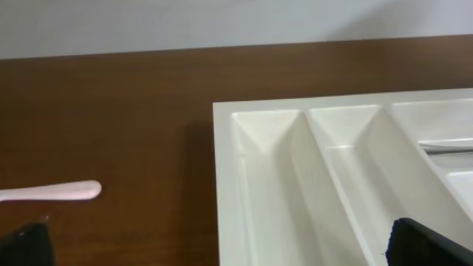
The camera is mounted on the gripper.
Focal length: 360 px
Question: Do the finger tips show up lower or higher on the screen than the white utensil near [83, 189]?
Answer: Lower.

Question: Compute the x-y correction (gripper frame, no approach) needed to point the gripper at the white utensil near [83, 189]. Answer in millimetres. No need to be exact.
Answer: 133 mm to the left and 143 mm down.

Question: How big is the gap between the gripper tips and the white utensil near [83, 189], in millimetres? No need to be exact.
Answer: Roughly 281 mm.

